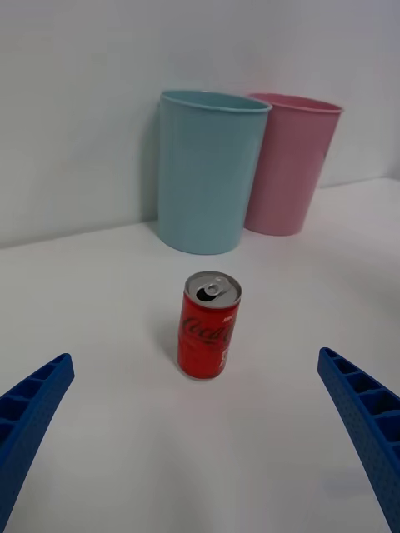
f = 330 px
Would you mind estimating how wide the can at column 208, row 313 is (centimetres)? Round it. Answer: 5cm
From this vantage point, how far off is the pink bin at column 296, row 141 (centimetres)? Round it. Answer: 52cm
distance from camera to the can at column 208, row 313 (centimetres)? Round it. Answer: 28cm
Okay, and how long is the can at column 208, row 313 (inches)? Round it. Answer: 4in
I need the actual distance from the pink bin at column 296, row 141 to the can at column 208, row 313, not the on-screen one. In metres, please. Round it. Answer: 0.37m
